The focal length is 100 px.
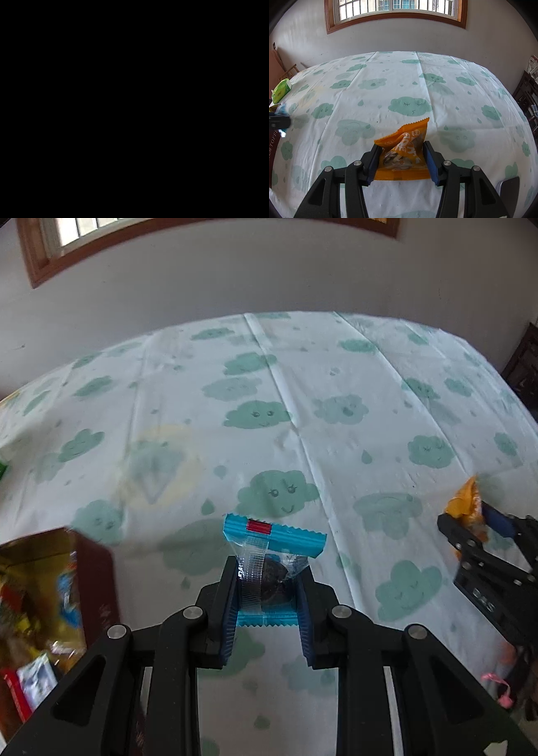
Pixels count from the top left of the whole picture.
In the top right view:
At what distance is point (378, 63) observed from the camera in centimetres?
29.9

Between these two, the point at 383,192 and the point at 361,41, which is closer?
the point at 383,192

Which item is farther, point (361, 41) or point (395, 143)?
point (361, 41)

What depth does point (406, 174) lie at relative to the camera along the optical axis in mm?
95

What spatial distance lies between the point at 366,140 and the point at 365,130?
1.7 cm

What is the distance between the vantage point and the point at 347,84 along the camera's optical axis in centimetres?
22.1

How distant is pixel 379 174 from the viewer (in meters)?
0.095

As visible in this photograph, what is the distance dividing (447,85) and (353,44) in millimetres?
1151

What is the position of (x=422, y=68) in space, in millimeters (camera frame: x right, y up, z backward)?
(59, 138, -270)

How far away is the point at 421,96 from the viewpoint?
18.7cm

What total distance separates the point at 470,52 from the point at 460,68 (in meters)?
0.944

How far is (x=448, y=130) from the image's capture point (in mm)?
140

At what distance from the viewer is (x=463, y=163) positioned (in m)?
0.107

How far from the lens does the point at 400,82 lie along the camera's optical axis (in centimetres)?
21.7

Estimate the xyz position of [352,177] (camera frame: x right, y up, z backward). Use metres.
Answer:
(-0.033, -0.042, -0.057)

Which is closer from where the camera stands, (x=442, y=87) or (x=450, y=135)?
(x=450, y=135)

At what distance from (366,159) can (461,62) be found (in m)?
0.483
